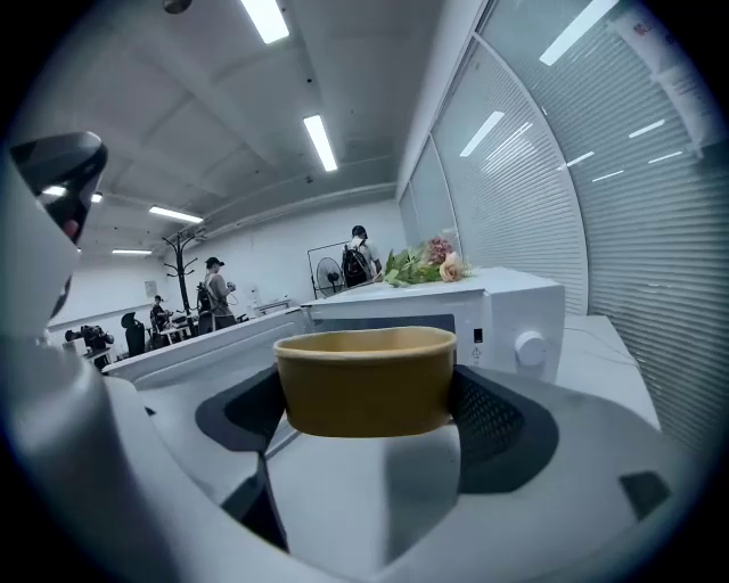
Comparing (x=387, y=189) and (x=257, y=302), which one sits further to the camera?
(x=257, y=302)

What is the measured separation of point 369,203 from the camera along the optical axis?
13.238 feet

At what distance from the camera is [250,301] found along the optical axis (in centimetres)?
423.1

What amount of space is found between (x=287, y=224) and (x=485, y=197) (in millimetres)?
4376

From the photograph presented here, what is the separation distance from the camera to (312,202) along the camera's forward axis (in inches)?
146.53

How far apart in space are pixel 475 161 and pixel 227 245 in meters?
5.947

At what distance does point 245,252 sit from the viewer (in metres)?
4.236

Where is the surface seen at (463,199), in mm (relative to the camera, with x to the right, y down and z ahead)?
(915, -836, 1385)

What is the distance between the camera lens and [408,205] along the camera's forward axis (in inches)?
122.60

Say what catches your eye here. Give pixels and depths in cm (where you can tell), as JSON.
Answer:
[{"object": "microwave", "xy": [456, 319]}, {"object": "food container", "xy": [366, 378], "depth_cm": 6.0}]

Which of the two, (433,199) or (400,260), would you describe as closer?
(400,260)

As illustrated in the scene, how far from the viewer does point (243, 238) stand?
4.216 m

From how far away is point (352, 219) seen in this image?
4086mm

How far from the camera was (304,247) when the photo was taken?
4.157 meters

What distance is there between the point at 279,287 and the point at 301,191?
8.137 feet

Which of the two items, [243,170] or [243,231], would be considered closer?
[243,170]

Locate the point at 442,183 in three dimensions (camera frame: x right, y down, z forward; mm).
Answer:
(856, -1166, 1647)

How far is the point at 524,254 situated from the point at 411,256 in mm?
1032
